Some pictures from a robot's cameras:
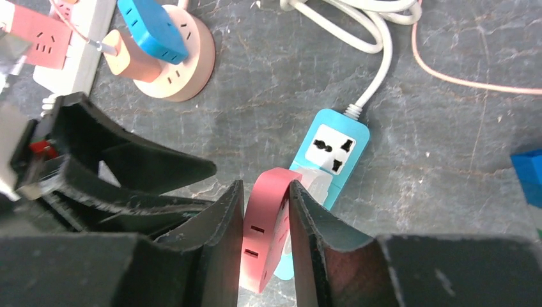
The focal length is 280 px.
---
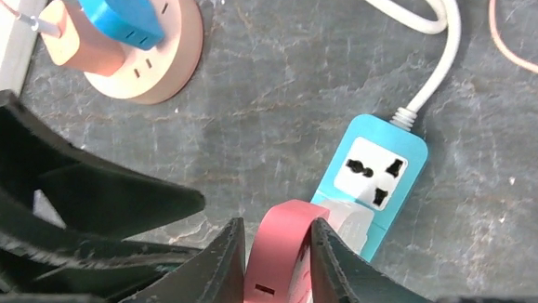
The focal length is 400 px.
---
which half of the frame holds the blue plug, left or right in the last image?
left
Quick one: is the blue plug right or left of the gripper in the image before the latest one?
left
